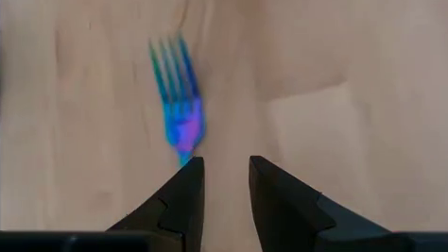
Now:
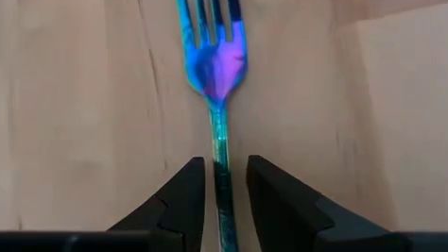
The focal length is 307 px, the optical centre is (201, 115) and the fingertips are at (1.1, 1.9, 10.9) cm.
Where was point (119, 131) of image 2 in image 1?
[124, 173]
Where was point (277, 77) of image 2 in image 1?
[222, 137]
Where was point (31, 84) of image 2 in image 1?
[68, 139]
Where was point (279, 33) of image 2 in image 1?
[223, 108]
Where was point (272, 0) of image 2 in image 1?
[219, 86]
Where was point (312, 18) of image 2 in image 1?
[243, 97]
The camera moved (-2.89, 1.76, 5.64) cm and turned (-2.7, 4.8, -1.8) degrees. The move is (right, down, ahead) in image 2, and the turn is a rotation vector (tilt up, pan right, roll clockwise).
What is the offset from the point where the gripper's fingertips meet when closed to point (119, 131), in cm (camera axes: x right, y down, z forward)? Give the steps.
In image 1: (124, 173)
Lens distortion: small
Without the rotation = (124, 173) rotated by (2.7, -4.8, 1.8) degrees = (95, 157)
Disparity in y = 157 - 131 = 26 px
Pixels from centre = 157 - 115 = 42 px
Depth = (focal length · move down - pixels from centre · move ahead) / disparity = (307 · 1.76 - 42 · 5.64) / 26 = (540.32 - 236.88) / 26 = 303.44 / 26 = 11.7 cm
Right of the camera = (x - centre x) · depth / focal length = (119 - 201) · 11.7 / 307 = -3.1 cm
Down from the camera = (y - centre y) · depth / focal length = (131 - 115) · 11.7 / 307 = 0.6 cm
From the fingertips = (right, down, depth) - fingertips = (-3.1, 0.6, 11.7) - (1.1, 1.9, 10.9) = (-4.2, -1.3, 0.8) cm
Between the fingers? maybe
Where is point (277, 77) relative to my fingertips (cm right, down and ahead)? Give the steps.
In image 1: (222, 137)
Lens distortion: small
Without the rotation = (222, 137) rotated by (2.7, -4.8, 1.8) degrees = (196, 123)
Disparity in x = 196 - 277 = -81 px
Pixels from centre = 196 - 201 = -5 px
Depth = (focal length · move right - pixels from centre · move ahead) / disparity = (307 · (-2.89) - (-5) · 5.64) / (-81) = (-887.23 - (-28.2)) / (-81) = -859.03 / (-81) = 10.6 cm
Right of the camera = (x - centre x) · depth / focal length = (277 - 201) · 10.6 / 307 = 2.6 cm
Down from the camera = (y - centre y) · depth / focal length = (77 - 115) · 10.6 / 307 = -1.3 cm
From the fingertips = (right, down, depth) - fingertips = (2.6, -1.3, 10.6) - (1.1, 1.9, 10.9) = (1.5, -3.2, -0.3) cm
Between the fingers? no
